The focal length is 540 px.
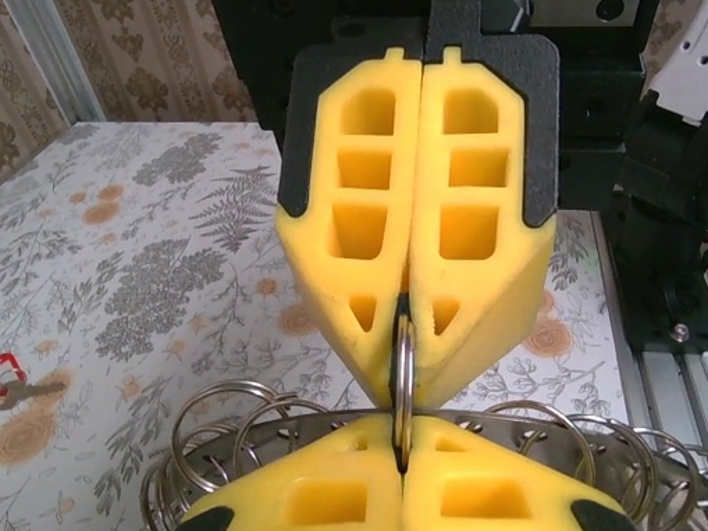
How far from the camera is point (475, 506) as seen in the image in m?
0.072

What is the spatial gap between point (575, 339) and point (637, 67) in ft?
1.079

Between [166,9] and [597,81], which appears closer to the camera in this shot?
[597,81]

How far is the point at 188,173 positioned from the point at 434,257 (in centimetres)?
62.8

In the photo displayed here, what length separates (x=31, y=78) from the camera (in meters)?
0.787

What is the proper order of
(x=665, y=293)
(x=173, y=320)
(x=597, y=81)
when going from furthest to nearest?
(x=173, y=320) > (x=665, y=293) > (x=597, y=81)

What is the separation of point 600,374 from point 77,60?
81.8 centimetres

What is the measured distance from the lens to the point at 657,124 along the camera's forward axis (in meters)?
0.367

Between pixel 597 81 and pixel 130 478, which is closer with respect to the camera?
pixel 597 81

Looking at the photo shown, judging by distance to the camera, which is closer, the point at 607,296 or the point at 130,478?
the point at 130,478

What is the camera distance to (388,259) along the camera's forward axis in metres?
0.094

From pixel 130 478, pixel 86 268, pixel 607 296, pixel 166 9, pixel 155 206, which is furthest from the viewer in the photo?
pixel 166 9

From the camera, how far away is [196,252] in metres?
0.555

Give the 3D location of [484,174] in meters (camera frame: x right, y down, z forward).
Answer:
(0.025, -0.017, 0.100)

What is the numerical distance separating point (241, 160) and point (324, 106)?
600 millimetres

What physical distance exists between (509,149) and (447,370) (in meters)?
0.041

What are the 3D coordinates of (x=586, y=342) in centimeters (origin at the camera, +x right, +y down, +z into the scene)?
(18.1, 6.0, 41.3)

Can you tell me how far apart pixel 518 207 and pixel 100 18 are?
2.756 feet

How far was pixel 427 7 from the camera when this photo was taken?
0.115 m

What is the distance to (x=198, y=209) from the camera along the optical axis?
2.009ft

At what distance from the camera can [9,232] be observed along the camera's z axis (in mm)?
620

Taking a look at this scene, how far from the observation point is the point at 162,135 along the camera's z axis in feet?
2.484

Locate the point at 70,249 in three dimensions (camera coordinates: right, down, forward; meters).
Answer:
(-0.296, -0.017, 0.584)
